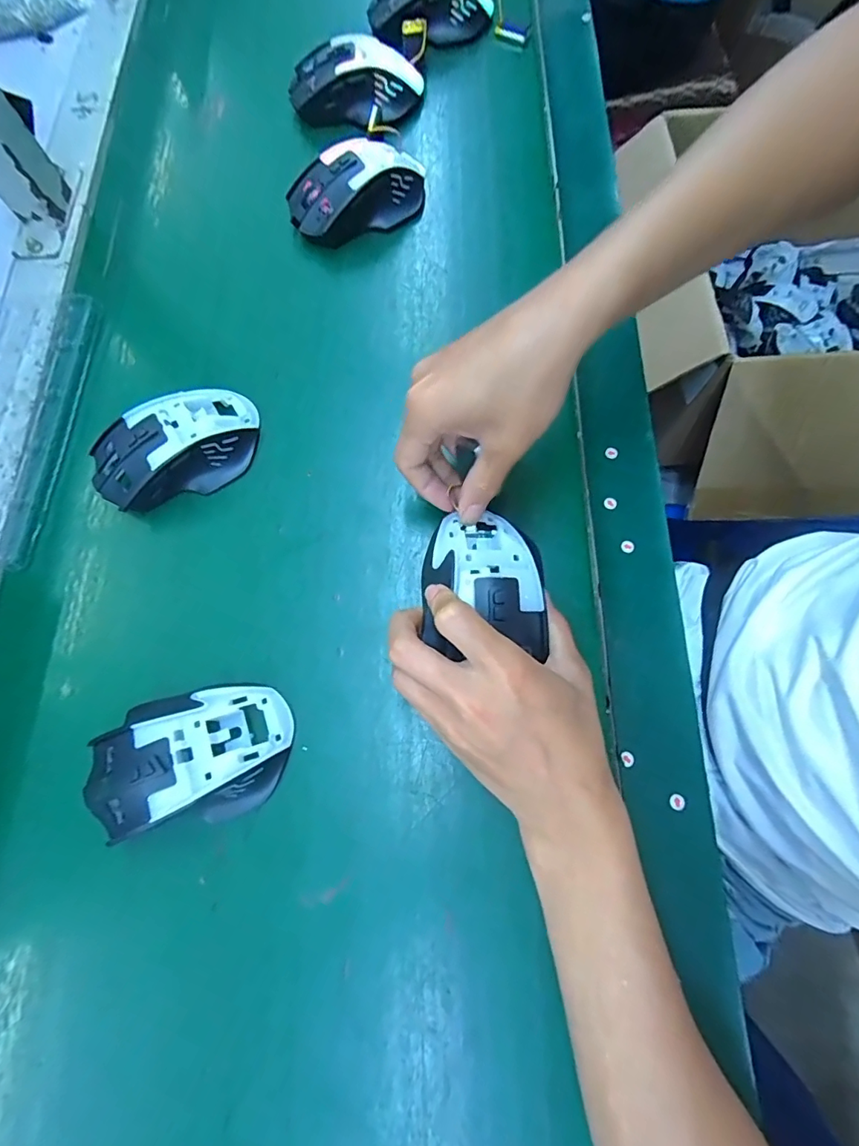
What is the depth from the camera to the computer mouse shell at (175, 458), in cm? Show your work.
Edges: (94, 471), (261, 423)
Real size across the line of sight ≈ 11.9 cm
Size in the image = √((261 - 94)² + (471 - 423)²) = 174 px
Focal length ≈ 490 px
Distance = focal length × real size / size in the image = 490 × 11.9 / 174 = 33.5 cm
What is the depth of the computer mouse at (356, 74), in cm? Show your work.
Edges: (289, 84), (424, 84)
Real size across the line of sight ≈ 11.9 cm
Size in the image = 424 - 289 = 135 px
Distance = focal length × real size / size in the image = 490 × 11.9 / 135 = 43.2 cm
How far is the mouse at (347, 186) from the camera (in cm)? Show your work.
Edges: (286, 193), (425, 193)
Real size across the line of sight ≈ 11.3 cm
Size in the image = 425 - 286 = 139 px
Distance = focal length × real size / size in the image = 490 × 11.3 / 139 = 39.8 cm
